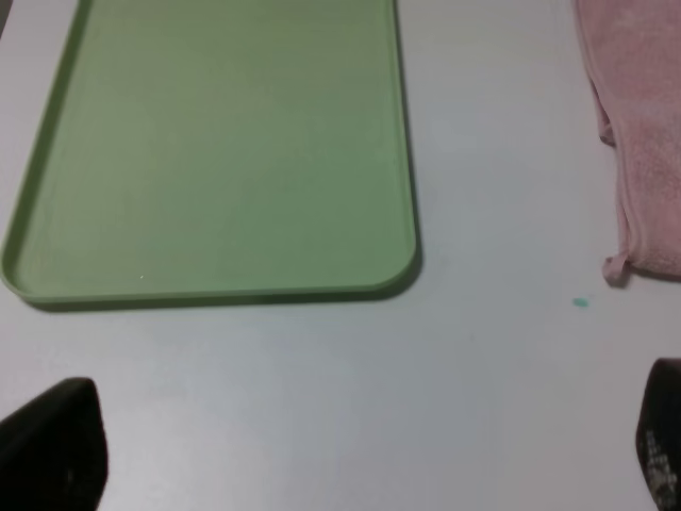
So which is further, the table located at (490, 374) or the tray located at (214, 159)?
tray
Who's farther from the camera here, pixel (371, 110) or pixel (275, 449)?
pixel (371, 110)
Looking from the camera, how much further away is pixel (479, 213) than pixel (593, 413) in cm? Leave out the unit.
30.6
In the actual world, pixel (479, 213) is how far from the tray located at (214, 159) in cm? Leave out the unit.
18.3
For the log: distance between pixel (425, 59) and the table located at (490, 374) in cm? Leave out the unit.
25.7
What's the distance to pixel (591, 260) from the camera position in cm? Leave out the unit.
39.6
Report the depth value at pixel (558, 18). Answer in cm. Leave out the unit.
51.6
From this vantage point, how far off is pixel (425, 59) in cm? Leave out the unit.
49.5
